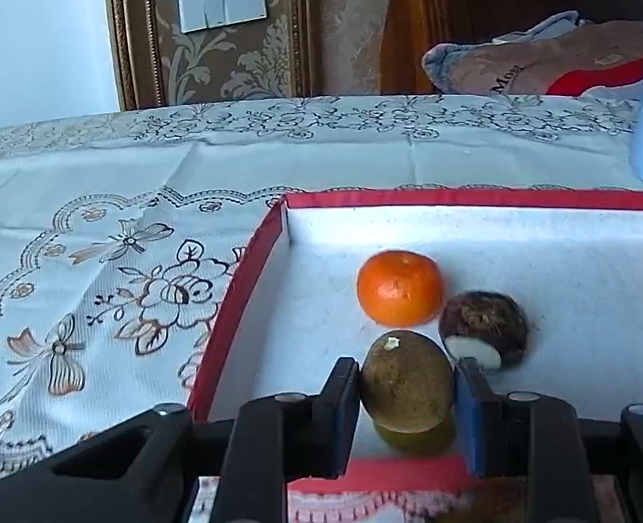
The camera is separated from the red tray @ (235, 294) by 0.26 m.
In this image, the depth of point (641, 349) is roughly 0.24 m.
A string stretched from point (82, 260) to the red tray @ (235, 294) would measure 0.16 m.
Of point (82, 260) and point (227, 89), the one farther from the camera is point (227, 89).
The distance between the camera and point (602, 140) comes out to 0.49 m.
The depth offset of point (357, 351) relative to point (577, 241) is -0.06 m.
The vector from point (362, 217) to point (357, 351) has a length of 0.10 m.
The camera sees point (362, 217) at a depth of 0.34 m.
